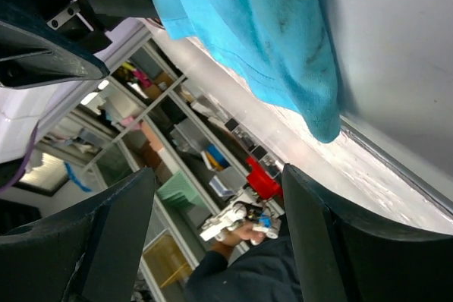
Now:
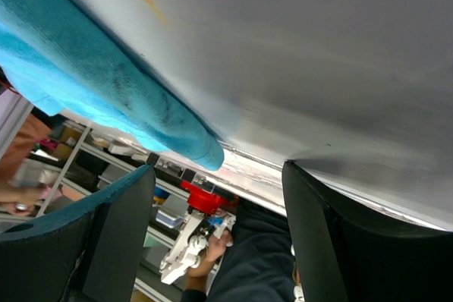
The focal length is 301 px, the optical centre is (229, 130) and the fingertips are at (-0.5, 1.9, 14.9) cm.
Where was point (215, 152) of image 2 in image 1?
[333, 123]
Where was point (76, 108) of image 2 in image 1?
[203, 34]
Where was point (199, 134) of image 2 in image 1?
[331, 93]
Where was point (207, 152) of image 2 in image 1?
[328, 119]
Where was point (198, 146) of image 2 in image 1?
[323, 107]
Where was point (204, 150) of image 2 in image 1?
[326, 115]
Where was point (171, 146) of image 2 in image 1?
[295, 97]
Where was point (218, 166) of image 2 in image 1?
[329, 140]
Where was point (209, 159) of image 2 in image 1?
[326, 127]
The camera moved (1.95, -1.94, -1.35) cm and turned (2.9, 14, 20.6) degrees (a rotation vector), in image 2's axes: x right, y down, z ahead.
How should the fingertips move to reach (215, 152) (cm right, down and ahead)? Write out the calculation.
Match in image 1: (333, 123)
Lens distortion: small
Corrected for the turn = (333, 123) rotated by (-2.9, -14, -20.6) degrees = (251, 116)
Disparity in x = 251 - 215 = 36 px
Pixels from centre = 251 - 229 = 22 px
Depth = (focal length × move right - pixels from centre × move ahead) / disparity = (301 × 1.95 - 22 × (-1.35)) / 36 = (586.95 - (-29.7)) / 36 = 616.65 / 36 = 17.1 cm
Right of the camera = (x - centre x) × depth / focal length = (215 - 229) × 17.1 / 301 = -0.8 cm
Down from the camera = (y - centre y) × depth / focal length = (152 - 130) × 17.1 / 301 = 1.2 cm
Offset = (right, down, depth) - fingertips = (-0.8, 1.2, 17.1) - (-0.5, 1.9, 14.9) = (-0.3, -0.7, 2.2) cm
Is that point where the fingertips would close? no
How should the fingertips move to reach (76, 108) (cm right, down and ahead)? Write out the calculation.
Match in image 1: (203, 34)
Lens distortion: small
Corrected for the turn = (203, 34) rotated by (-2.9, -14, -20.6) degrees = (96, 74)
Disparity in y = 74 - 108 = -34 px
Pixels from centre = 74 - 130 = -56 px
Depth = (focal length × move down - pixels from centre × move ahead) / disparity = (301 × (-1.94) - (-56) × (-1.35)) / (-34) = (-583.94 - 75.6) / (-34) = -659.54 / (-34) = 19.4 cm
Right of the camera = (x - centre x) × depth / focal length = (76 - 229) × 19.4 / 301 = -9.9 cm
Down from the camera = (y - centre y) × depth / focal length = (108 - 130) × 19.4 / 301 = -1.4 cm
Offset = (right, down, depth) - fingertips = (-9.9, -1.4, 19.4) - (-0.5, 1.9, 14.9) = (-9.4, -3.3, 4.5) cm
Is that point where the fingertips would close? no
